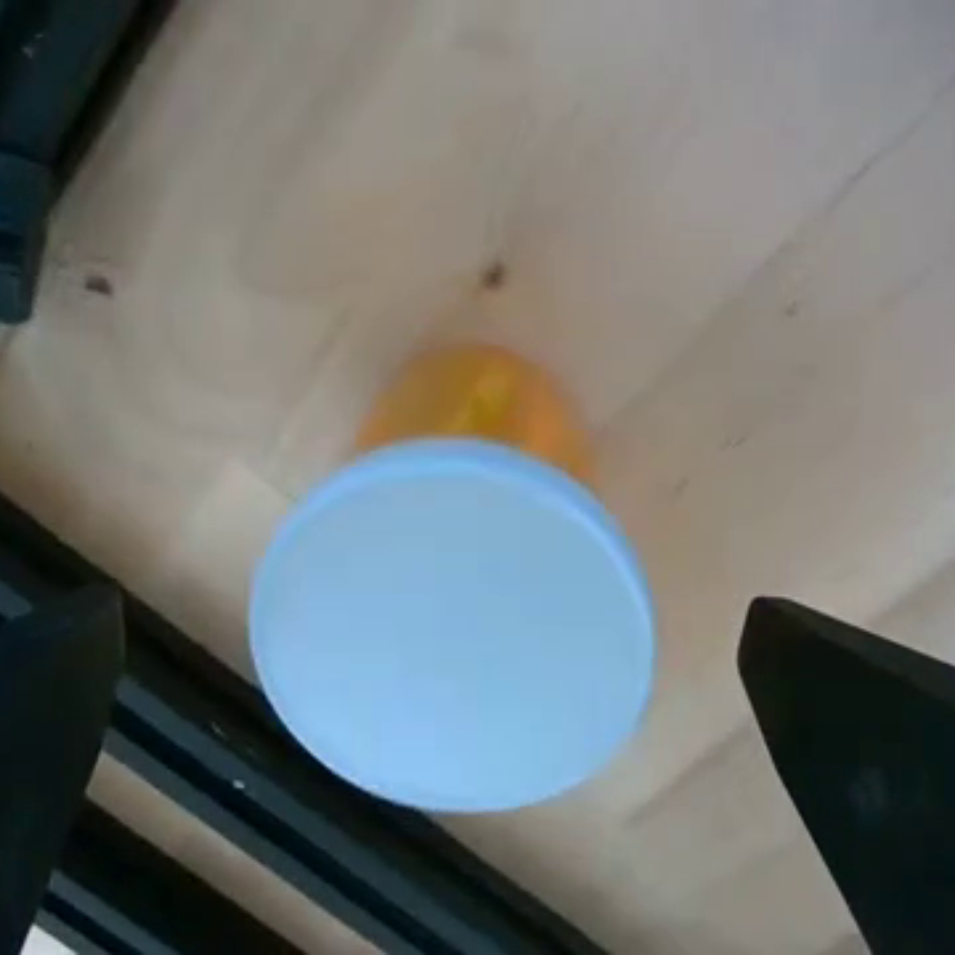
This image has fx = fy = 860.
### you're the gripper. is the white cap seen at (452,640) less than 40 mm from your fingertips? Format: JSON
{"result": true}

